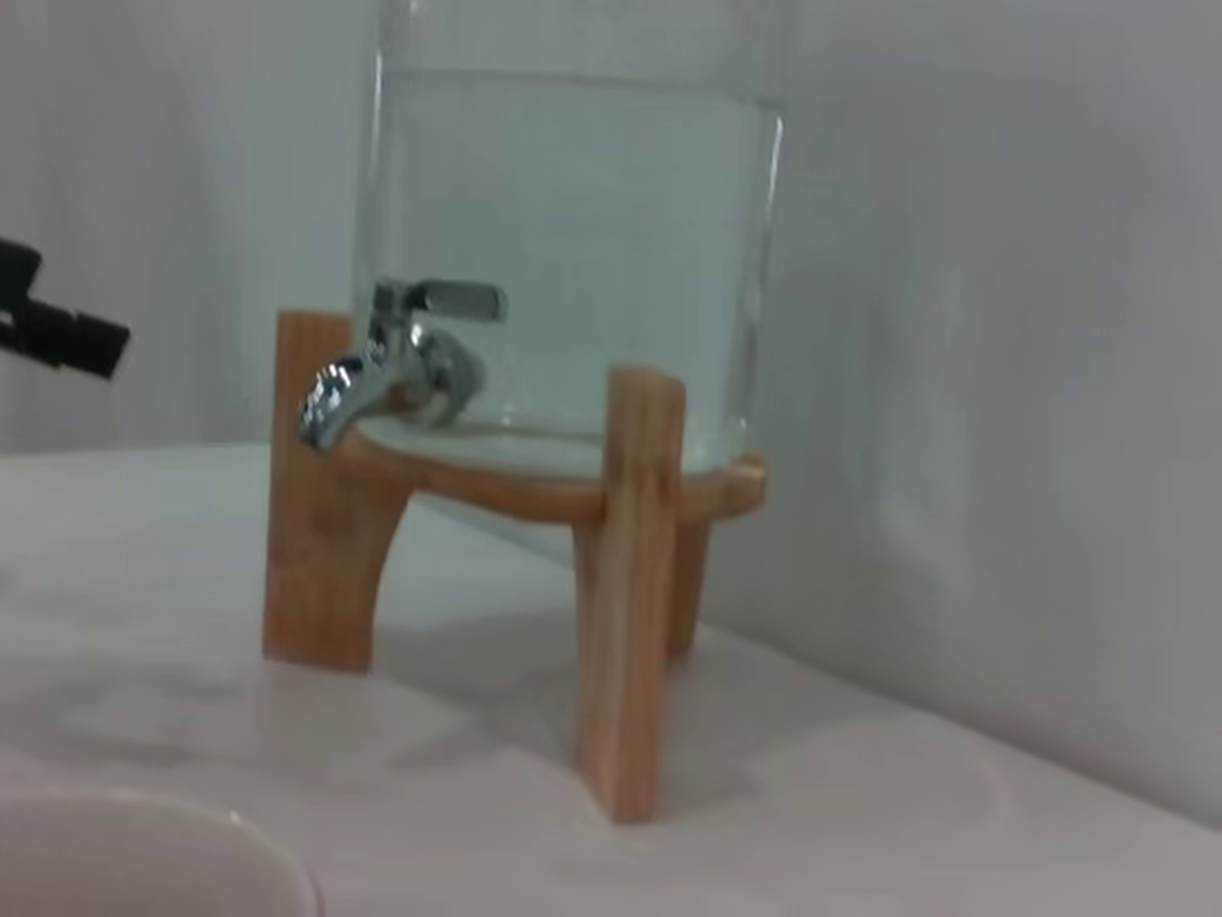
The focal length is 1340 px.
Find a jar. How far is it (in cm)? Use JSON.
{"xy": [585, 29], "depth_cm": 40.9}
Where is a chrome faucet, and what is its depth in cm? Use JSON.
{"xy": [412, 373], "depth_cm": 42.5}
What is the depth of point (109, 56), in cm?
101.4
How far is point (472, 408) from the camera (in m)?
0.434
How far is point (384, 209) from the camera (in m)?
0.439
